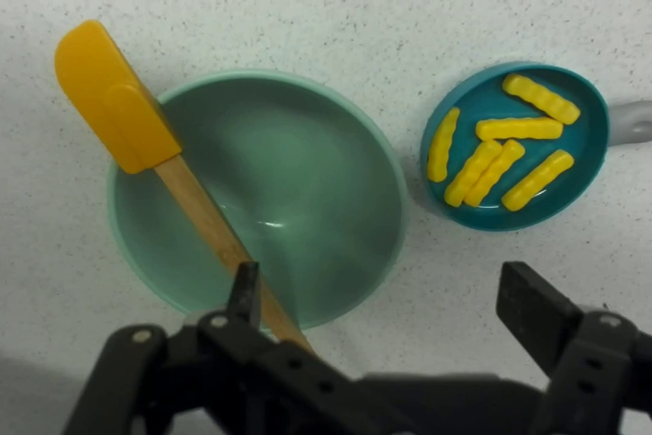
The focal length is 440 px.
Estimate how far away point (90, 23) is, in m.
0.193
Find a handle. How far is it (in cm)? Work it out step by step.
Pixel: (642, 119)
Endpoints: (640, 101), (644, 141)
Size in pixels = √((644 − 640)² + (141 − 101)²) = 40 px
Physical size ≈ 2.5 cm
Distance from the camera = focal length × physical size ÷ size in pixels = 440 × 2.5 ÷ 40 = 27.5 cm
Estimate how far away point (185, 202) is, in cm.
23.2
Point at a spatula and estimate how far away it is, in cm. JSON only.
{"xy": [113, 101], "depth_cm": 20.5}
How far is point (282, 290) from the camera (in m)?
0.298
